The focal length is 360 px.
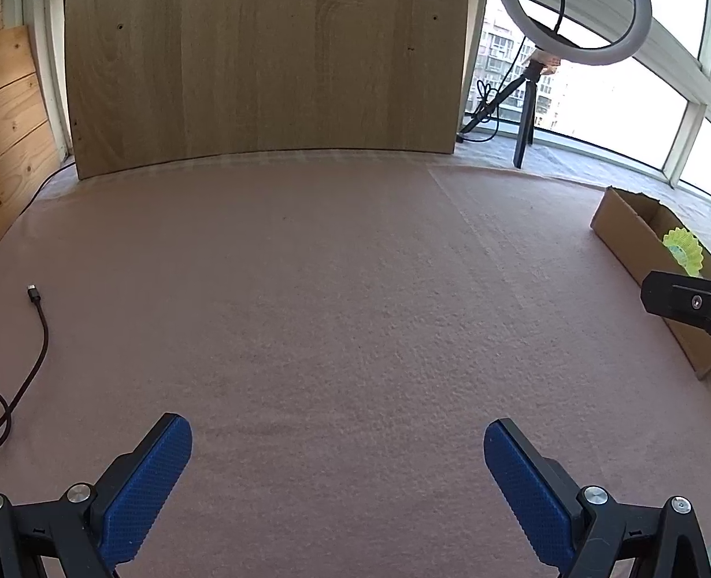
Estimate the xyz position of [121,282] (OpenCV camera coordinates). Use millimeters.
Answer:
(-188, -8, 242)

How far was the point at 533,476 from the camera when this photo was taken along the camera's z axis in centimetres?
7.3

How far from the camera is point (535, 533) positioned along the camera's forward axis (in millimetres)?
64

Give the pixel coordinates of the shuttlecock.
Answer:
[683, 251]

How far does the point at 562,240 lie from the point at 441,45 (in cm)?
30.5

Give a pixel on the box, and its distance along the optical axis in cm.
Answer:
(632, 234), 32.3 cm

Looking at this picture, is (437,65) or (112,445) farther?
(437,65)

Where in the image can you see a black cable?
[45,335]

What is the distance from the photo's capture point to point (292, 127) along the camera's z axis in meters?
0.426

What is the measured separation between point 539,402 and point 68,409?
1.007ft

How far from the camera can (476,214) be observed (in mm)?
366

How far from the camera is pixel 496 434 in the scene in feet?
0.316

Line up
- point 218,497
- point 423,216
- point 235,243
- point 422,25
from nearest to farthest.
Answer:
point 218,497, point 235,243, point 423,216, point 422,25

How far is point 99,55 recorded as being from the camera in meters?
0.292

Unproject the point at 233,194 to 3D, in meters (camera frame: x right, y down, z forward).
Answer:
(-0.126, -0.101, 0.348)

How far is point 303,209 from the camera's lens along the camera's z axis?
33.6 cm

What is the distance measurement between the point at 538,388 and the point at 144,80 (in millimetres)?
528

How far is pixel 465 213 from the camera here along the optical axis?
1.198 feet

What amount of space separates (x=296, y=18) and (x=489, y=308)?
1.316 feet

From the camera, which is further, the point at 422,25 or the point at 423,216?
the point at 422,25
